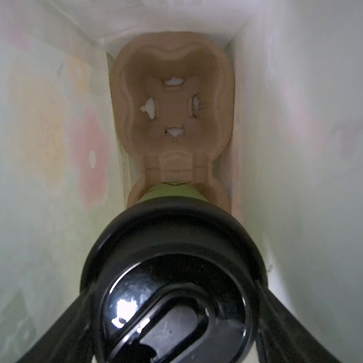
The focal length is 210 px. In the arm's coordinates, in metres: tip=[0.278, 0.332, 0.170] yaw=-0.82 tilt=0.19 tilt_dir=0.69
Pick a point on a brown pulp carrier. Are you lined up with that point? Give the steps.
Brown pulp carrier: at (174, 62)
Going straight down, the gripper lands at: (172, 295)
Error right in the picture: about 0.004 m
Error up in the picture: about 0.118 m
Picture right, in the arm's axes = (cos(yaw), sin(yaw)) = (cos(-0.82), sin(-0.82)) = (0.682, -0.731)
Picture up, in the arm's axes = (-sin(yaw), cos(yaw)) = (0.731, 0.682)
Move = error right * picture right + error up * picture up = 0.004 * (0.682, -0.731) + 0.118 * (0.731, 0.682) = (0.089, 0.078) m
Target = tip + move = (0.278, 0.332) + (0.089, 0.078) = (0.367, 0.410) m
Length of the move = sqrt(0.089^2 + 0.078^2) = 0.118 m
Lined up (within 0.02 m)? 0.118 >= 0.02, so no
